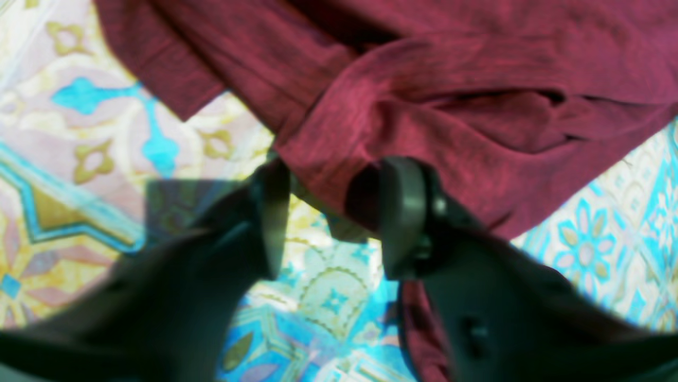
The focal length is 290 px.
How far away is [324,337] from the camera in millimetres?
141

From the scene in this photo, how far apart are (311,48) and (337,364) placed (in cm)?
14.9

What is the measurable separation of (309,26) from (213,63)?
0.145 feet

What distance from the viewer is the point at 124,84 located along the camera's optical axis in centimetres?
11.0

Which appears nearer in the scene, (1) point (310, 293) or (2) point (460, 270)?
(2) point (460, 270)

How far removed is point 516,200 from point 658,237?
0.18 m

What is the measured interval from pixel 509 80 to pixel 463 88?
0.093 feet

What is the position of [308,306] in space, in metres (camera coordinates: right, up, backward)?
(-0.017, -0.054, -0.138)

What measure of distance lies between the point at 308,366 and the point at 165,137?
0.12 meters

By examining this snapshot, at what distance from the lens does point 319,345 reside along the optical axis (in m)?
0.14

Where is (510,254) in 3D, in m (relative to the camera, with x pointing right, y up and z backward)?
(0.038, -0.014, -0.066)

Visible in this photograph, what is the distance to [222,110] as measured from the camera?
122 millimetres

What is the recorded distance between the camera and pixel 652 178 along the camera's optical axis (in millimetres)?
225

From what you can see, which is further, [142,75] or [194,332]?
[142,75]

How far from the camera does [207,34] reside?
0.375 ft

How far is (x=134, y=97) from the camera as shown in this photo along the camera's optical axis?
0.11 m

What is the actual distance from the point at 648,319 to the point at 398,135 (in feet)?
0.91

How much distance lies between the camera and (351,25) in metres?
0.13

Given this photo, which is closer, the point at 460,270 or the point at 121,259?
the point at 460,270

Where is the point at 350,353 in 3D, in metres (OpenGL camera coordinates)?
(0.003, -0.081, -0.146)

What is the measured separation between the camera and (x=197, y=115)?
0.12m
